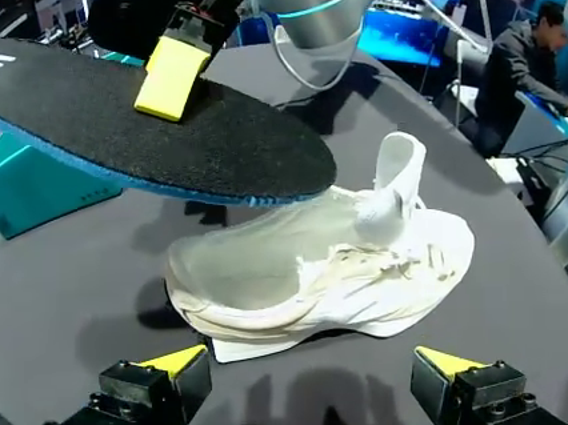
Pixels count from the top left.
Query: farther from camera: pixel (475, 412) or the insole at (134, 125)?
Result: It's the insole at (134, 125).
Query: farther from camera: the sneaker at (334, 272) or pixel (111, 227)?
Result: It's pixel (111, 227).
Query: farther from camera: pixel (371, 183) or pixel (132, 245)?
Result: It's pixel (371, 183).
